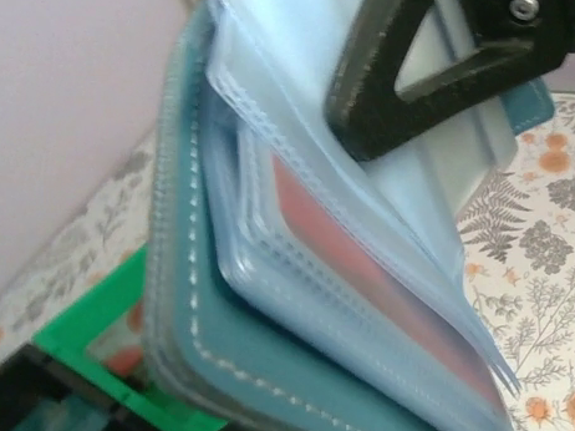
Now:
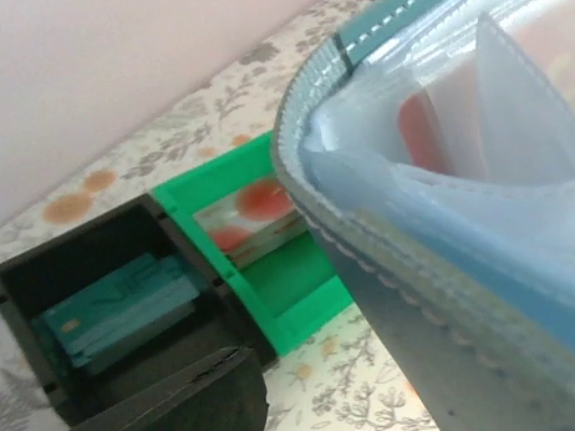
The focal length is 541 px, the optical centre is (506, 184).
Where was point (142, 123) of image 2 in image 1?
[22, 269]
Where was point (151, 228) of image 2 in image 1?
[39, 375]
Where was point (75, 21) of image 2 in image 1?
out of view
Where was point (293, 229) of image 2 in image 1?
hidden
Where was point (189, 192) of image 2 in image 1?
[77, 325]
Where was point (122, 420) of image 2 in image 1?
on the gripper
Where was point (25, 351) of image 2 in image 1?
out of view
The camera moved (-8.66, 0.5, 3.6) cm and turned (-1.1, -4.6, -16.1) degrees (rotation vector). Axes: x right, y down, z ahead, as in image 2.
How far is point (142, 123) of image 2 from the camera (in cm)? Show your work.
In image 1: (22, 269)
Lens distortion: too large to triangulate
Estimated depth ≈ 62.1 cm
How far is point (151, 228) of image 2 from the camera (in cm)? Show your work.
In image 1: (39, 375)
Lens distortion: too large to triangulate
Estimated depth ≈ 46.2 cm
